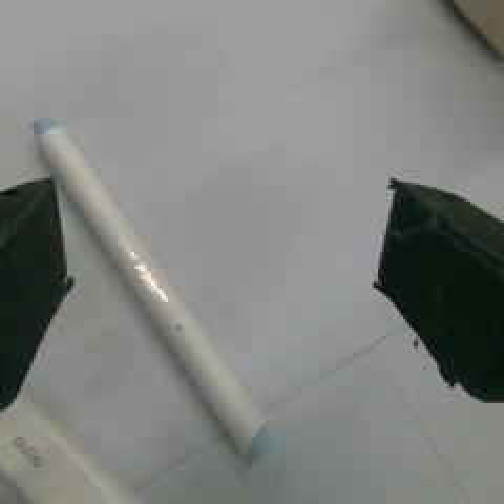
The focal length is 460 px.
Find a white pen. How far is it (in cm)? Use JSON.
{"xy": [154, 284], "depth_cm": 15.8}
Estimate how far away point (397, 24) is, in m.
0.22
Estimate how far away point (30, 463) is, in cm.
12.9
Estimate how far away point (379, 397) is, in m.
0.16
